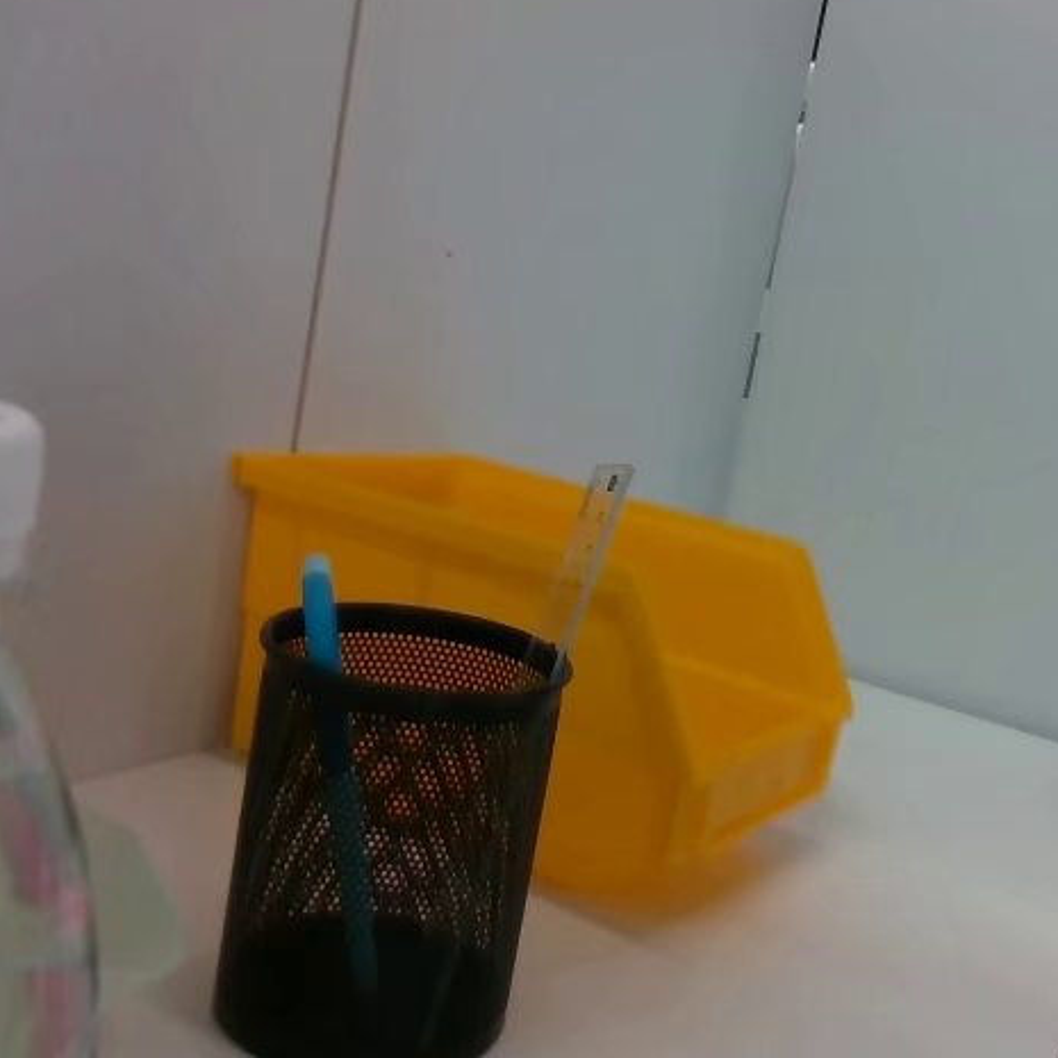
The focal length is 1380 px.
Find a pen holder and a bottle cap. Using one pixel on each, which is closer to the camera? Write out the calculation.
Pen holder: pixel (449, 733), depth ≈ 33.6 cm
Bottle cap: pixel (10, 433), depth ≈ 14.7 cm
Compare the depths: 14.7 < 33.6
Closer to the camera: bottle cap
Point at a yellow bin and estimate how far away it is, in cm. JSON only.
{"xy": [708, 704], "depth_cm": 57.0}
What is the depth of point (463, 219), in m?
0.613
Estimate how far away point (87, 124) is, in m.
0.438
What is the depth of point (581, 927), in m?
0.455
